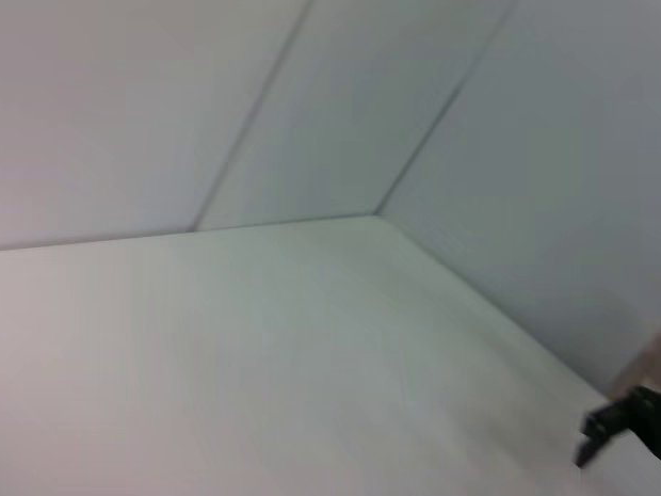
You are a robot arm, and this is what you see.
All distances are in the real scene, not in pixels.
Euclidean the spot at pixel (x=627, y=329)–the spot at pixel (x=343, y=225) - 0.378m.
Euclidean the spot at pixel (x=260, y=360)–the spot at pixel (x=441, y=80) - 0.472m.
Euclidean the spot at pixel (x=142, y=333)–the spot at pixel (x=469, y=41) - 0.560m.
